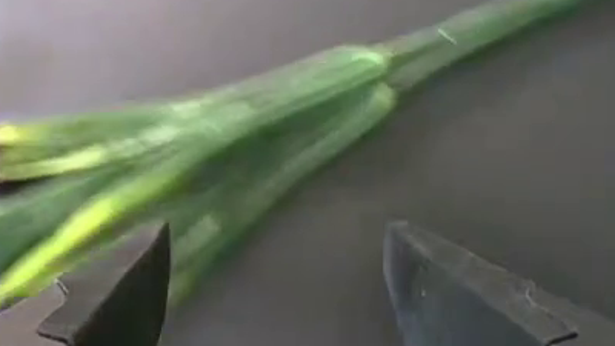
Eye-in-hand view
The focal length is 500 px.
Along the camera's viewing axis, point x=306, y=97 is 134 mm out.
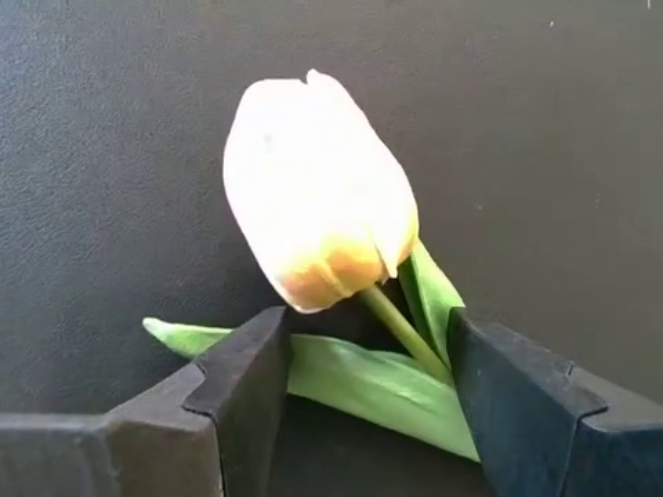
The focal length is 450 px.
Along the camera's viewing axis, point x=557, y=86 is 126 mm out.
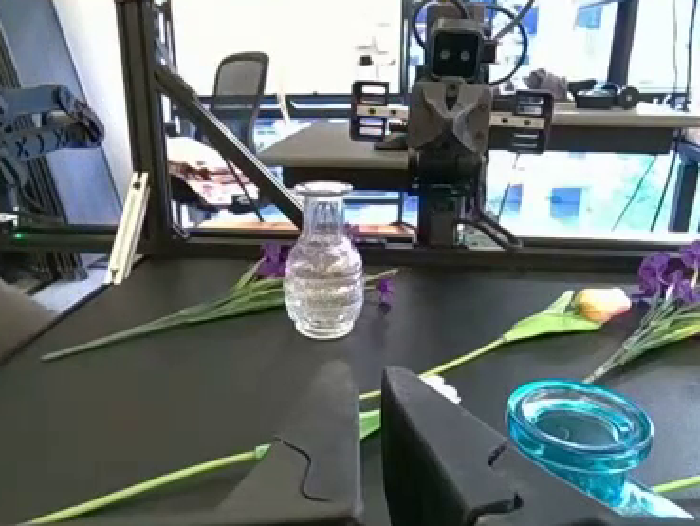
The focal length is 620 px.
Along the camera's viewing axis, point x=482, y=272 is 724 mm out.
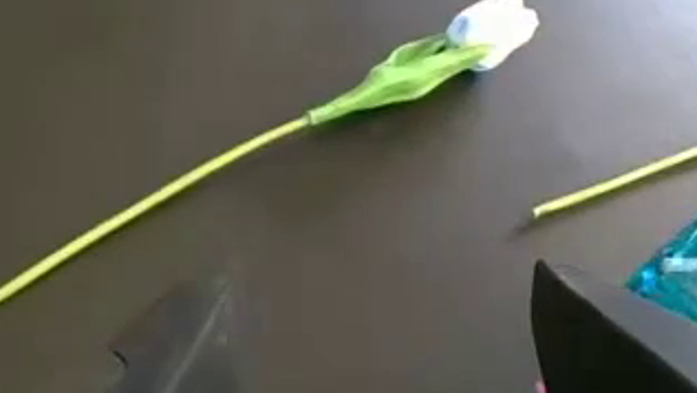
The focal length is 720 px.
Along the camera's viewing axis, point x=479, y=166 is 362 mm out.
